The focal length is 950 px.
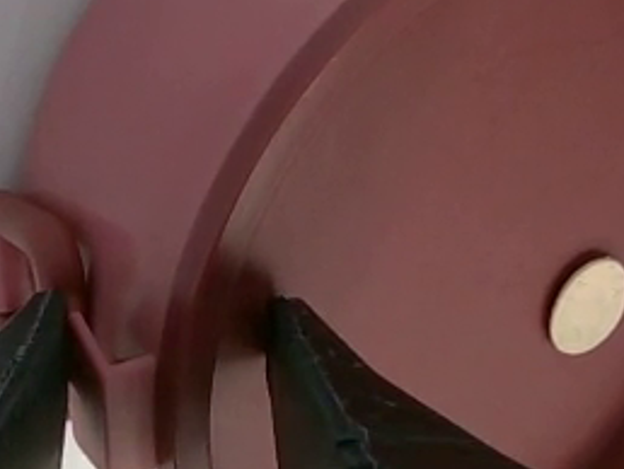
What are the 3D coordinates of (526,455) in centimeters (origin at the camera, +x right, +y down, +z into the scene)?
(4.4, 4.6, 20.6)

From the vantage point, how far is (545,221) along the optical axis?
0.590ft

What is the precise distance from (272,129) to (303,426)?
3.9 cm

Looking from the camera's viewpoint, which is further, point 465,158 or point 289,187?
point 465,158

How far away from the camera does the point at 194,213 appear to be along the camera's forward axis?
130 mm

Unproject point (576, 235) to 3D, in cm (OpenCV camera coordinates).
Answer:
(5.0, 0.0, 18.8)

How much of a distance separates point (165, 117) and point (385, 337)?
5.6cm

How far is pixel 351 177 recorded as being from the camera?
5.82 inches

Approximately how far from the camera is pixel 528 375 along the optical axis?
0.642ft

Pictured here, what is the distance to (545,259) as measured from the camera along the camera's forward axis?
18.4 cm

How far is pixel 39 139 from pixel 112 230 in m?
0.037

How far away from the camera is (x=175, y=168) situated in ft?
0.447

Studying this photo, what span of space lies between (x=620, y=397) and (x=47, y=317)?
14.0 cm

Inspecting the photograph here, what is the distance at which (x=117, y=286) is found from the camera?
0.142 m

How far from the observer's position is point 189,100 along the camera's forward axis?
13.9 centimetres

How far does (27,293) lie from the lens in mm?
161

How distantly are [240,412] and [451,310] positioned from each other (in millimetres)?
46

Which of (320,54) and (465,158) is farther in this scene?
(465,158)

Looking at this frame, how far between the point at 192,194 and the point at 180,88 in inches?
0.79

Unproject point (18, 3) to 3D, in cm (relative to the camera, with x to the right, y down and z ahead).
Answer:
(-5.3, -4.2, 16.5)
